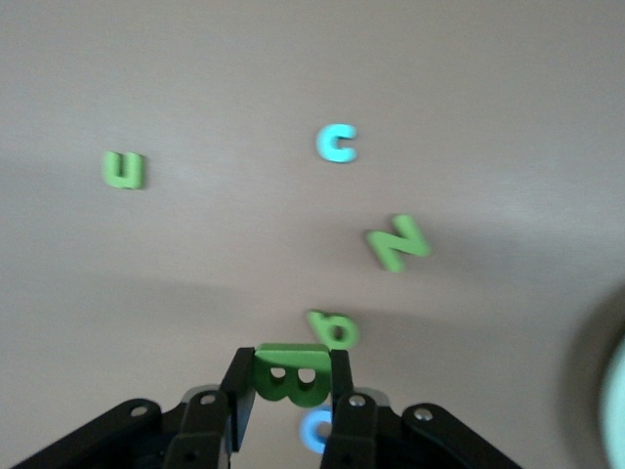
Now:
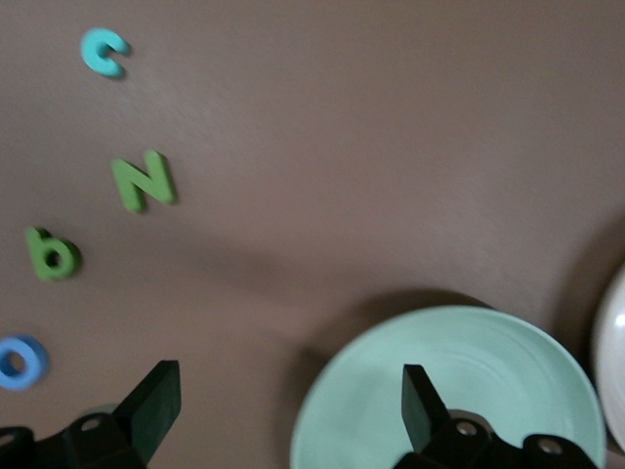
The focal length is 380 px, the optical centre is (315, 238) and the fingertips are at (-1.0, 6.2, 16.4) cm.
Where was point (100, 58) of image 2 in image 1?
[335, 149]
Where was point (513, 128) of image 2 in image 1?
out of view
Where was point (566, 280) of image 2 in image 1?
out of view
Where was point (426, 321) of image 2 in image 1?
out of view
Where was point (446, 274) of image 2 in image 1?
out of view
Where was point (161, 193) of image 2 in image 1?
[418, 249]
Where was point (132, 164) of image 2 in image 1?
[385, 231]
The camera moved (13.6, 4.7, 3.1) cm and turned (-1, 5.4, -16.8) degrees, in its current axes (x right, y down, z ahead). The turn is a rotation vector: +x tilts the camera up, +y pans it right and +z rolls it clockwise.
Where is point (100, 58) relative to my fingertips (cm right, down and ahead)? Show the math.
Same point in image 1: (335, 149)
Lens distortion: small
Corrected for the turn = (335, 149) rotated by (1, -5.4, 16.8) degrees = (326, 147)
Disparity in x = 326 - 100 = 226 px
Pixels from centre = 326 - 315 = 11 px
Depth = (focal length · move right - pixels from centre · move ahead) / disparity = (380 · 13.6 - 11 · 3.1) / 226 = (5168 - 34.1) / 226 = 5133.9 / 226 = 22.7 cm
Right of the camera ≈ -13.0 cm
Down from the camera ≈ -10.9 cm
From the fingertips = (right, down, depth) - fingertips = (-13.0, -10.9, 22.7) - (-1.0, 6.2, 16.4) = (-12.0, -17.1, 6.3) cm
Would the fingertips close on that exact spot? no
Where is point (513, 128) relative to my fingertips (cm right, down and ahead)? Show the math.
Same point in image 1: out of view, so can't triangulate
Depth by eye ≈ 24.0 cm
Right of the camera = (x - centre x) · depth / focal length = (513 - 315) · 24.0 / 380 = 12.5 cm
Down from the camera = (y - centre y) · depth / focal length = (128 - 238) · 24.0 / 380 = -6.9 cm
From the fingertips = (right, down, depth) - fingertips = (12.5, -6.9, 24.0) - (-1.0, 6.2, 16.4) = (13.5, -13.1, 7.6) cm
Would the fingertips close on that exact spot? no
